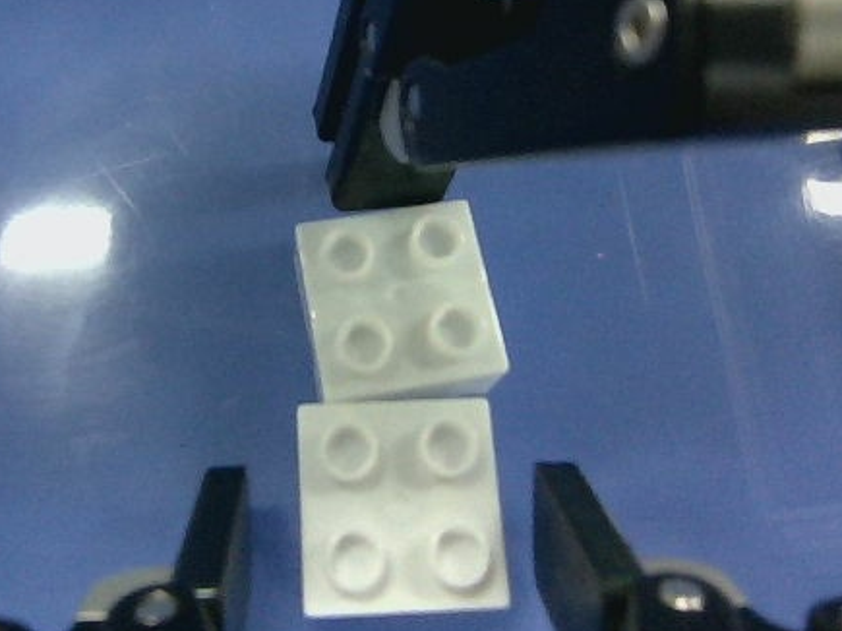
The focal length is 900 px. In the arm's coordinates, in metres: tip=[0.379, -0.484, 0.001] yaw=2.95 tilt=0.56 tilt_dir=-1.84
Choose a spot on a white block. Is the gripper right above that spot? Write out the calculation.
White block: at (403, 539)
Spot straight below the gripper: (389, 515)
Offset right in the image ≈ 0.000 m
Offset up in the image ≈ -0.006 m
Image right, in the arm's axes = (cos(yaw), sin(yaw)) = (cos(2.95), sin(2.95)) = (-0.982, 0.190)
Image up, in the arm's axes = (-sin(yaw), cos(yaw)) = (-0.190, -0.982)
Move = offset right × image right + offset up × image up = 0.000 × (-0.982, 0.190) + (-0.006) × (-0.190, -0.982) = (0.001, 0.006) m
Goal = tip + move = (0.379, -0.484) + (0.001, 0.006) = (0.380, -0.478) m
Distance to move = √(0.001² + 0.006²) = 0.006 m
Lined up (within 0.02 m)? 0.006 < 0.02, so yes
